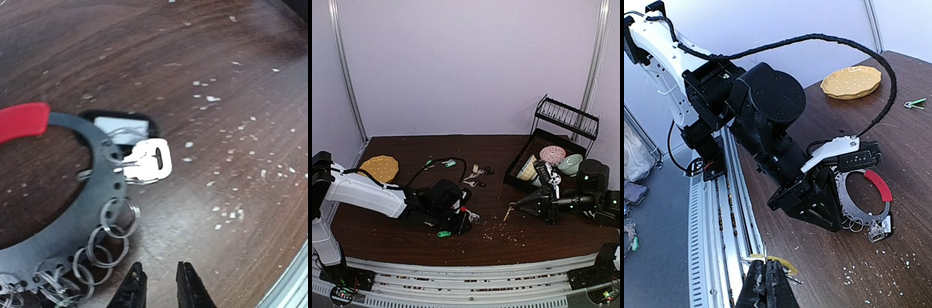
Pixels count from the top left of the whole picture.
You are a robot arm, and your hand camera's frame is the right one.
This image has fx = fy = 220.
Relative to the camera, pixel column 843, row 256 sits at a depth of 290 millimeters.
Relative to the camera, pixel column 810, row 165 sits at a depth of 261 millimeters.
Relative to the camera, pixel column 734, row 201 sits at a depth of 462 millimeters.
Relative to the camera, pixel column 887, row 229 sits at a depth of 287 millimeters.
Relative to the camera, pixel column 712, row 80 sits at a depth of 263 millimeters.
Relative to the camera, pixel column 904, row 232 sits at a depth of 275 millimeters.
